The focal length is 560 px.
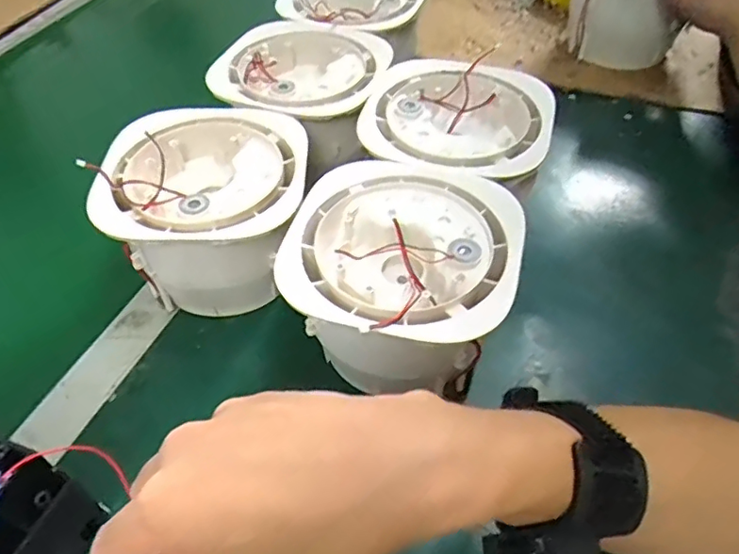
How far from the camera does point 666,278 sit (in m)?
0.464

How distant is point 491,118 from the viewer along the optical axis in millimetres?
466

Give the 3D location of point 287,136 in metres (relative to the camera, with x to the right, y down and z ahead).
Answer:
(-0.061, -0.104, 0.418)

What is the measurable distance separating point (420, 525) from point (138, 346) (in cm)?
29.8

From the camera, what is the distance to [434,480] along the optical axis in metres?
0.179

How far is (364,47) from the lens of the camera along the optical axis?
1.658ft

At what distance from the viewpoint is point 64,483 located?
0.950 feet

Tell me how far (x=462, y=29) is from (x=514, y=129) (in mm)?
352

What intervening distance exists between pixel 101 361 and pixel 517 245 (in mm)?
297

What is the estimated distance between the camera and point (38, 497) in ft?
0.928

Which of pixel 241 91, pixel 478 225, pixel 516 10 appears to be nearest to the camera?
pixel 478 225

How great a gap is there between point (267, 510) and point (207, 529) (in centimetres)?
2.1

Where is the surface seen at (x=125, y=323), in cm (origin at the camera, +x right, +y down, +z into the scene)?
(-18.3, 3.5, 42.4)

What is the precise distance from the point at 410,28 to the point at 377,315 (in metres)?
0.377

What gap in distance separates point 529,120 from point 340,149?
0.499 feet

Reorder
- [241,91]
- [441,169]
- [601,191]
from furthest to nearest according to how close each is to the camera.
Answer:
1. [601,191]
2. [241,91]
3. [441,169]

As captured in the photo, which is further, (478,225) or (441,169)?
(441,169)

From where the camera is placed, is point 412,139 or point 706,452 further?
point 412,139

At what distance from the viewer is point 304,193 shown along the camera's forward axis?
368 mm

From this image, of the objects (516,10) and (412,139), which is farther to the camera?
(516,10)

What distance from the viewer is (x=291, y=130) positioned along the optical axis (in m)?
0.421

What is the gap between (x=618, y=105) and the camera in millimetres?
617

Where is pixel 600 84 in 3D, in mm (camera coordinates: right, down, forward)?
(281, -234, 685)
